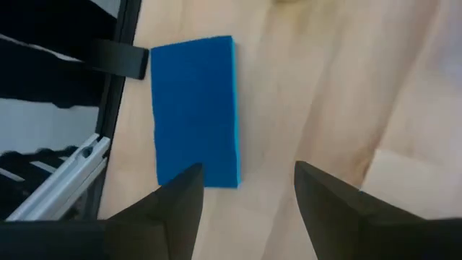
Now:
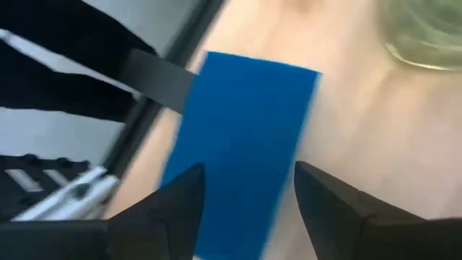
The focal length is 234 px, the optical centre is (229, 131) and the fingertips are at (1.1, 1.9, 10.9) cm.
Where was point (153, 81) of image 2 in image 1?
[112, 60]
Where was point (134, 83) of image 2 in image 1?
[99, 65]
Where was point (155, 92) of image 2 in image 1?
[116, 67]
